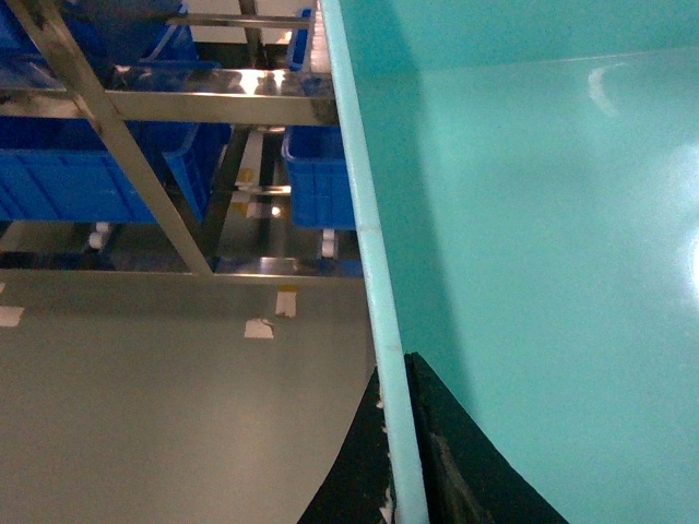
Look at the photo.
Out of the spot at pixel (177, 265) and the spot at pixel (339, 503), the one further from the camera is the spot at pixel (177, 265).
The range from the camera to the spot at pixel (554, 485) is 0.152 m.
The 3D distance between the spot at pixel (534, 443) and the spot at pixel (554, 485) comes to 0.014 m.
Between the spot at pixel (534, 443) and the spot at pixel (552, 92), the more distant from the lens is the spot at pixel (552, 92).
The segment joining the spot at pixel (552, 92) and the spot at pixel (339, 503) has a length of 0.201 m.
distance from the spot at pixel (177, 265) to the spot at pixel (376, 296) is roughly 0.791 m
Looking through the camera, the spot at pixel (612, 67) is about 0.204 m away.
